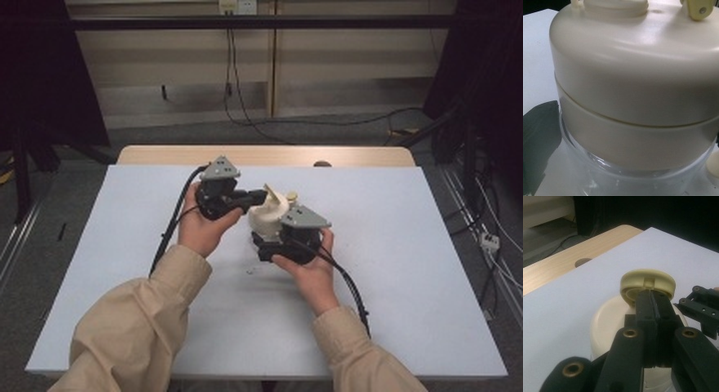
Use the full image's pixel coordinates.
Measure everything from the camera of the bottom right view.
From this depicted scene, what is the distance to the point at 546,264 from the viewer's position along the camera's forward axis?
0.41 m

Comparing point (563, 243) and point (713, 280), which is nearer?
point (713, 280)

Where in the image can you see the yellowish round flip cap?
[647, 282]

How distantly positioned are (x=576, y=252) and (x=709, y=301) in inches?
14.03

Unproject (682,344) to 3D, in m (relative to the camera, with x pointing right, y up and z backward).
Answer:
(0.023, -0.018, -0.064)

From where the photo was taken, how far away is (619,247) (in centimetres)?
43.8

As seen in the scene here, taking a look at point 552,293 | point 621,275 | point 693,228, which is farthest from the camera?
point 693,228

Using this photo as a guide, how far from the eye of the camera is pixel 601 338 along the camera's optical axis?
0.354 feet

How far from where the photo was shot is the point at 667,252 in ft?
1.42

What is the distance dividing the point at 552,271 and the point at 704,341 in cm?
38.0

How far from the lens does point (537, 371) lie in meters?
0.22

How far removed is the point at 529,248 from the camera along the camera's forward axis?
1642 millimetres

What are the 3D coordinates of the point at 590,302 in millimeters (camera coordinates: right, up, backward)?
(-51, -15, -305)

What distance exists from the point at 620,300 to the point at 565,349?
0.456 feet

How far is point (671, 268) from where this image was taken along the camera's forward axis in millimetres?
386

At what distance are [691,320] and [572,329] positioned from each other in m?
0.19

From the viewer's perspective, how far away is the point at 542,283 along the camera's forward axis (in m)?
0.36

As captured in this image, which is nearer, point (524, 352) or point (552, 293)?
point (524, 352)
